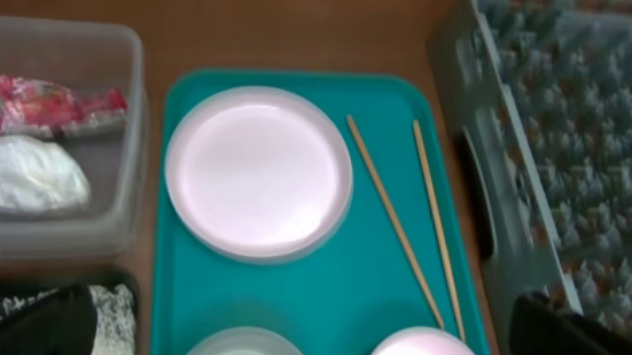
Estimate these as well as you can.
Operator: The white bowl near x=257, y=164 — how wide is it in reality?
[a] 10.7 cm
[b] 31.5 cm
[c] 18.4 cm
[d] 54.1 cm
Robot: c
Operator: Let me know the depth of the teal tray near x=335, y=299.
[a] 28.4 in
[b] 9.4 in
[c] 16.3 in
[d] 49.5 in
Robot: c
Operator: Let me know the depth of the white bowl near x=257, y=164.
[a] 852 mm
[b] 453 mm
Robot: b
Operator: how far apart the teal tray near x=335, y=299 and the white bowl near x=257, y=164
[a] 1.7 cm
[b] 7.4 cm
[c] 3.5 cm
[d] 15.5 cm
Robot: d
